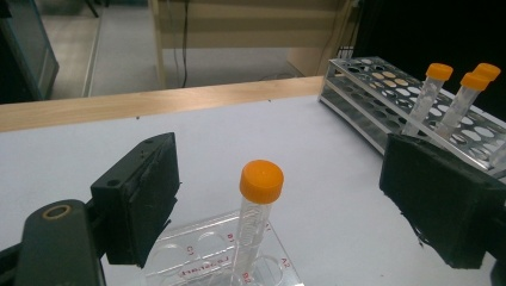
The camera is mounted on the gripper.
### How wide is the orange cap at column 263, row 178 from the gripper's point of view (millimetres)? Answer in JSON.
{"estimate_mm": 20}

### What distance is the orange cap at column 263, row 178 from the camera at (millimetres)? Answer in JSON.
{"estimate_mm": 124}

